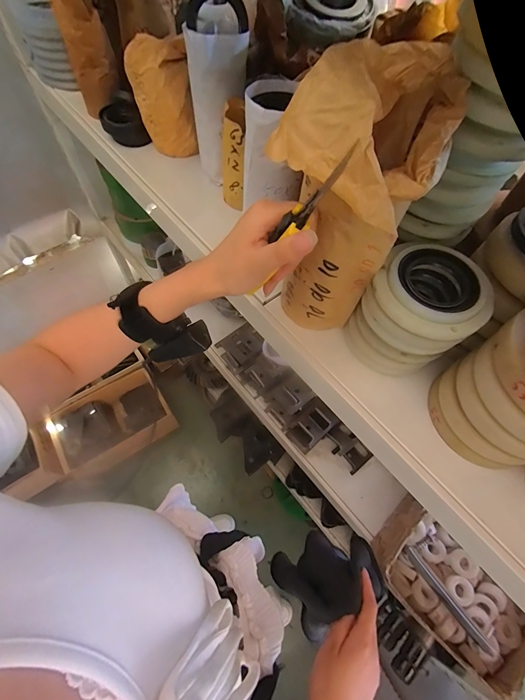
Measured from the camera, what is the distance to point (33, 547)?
0.165 metres

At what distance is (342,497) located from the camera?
0.637m

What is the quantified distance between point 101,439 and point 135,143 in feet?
3.325

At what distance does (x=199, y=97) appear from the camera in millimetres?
405

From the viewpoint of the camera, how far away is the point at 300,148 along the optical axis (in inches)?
8.06

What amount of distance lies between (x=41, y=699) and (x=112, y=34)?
0.738 meters

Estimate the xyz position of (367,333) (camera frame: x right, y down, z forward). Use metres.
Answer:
(0.110, -0.017, 0.336)

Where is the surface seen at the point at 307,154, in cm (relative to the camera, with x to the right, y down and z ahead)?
(2.9, -12.5, 20.5)

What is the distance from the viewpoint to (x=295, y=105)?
7.84 inches

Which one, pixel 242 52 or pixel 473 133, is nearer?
pixel 473 133

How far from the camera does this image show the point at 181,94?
1.480ft

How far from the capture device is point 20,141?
874 millimetres

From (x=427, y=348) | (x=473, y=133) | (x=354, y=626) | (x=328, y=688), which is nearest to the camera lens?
(x=473, y=133)

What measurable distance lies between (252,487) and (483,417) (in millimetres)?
1112

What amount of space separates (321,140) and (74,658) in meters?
0.300

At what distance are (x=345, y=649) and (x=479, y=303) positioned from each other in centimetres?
37.2

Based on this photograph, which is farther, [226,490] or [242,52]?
[226,490]

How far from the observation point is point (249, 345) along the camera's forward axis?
28.17 inches

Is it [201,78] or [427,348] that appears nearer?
[427,348]

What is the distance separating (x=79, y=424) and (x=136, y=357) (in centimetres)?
31.7

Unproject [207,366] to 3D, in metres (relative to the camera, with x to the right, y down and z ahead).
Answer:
(-0.185, 0.057, 1.082)

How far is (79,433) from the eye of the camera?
46.47 inches

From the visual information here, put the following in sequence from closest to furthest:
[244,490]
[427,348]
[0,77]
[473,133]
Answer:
[473,133], [427,348], [0,77], [244,490]
